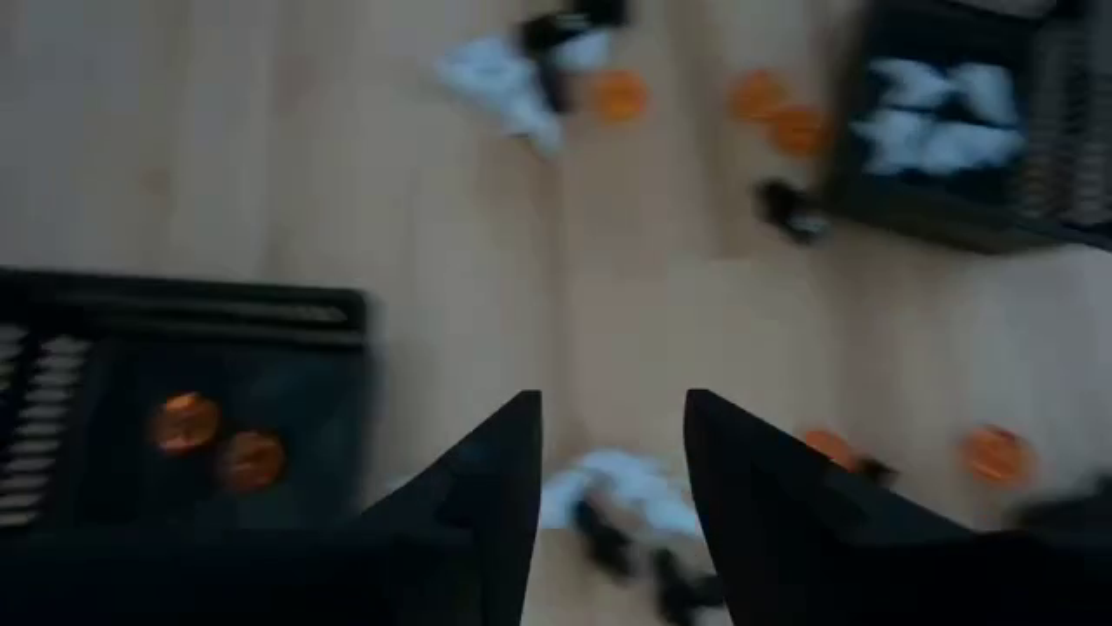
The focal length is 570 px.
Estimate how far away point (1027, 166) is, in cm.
26.1
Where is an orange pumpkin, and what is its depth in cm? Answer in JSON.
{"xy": [619, 86], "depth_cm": 28.1}
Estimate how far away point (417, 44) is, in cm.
28.7
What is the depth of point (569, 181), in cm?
26.8
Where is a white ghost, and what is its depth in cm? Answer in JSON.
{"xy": [921, 87], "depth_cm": 26.8}
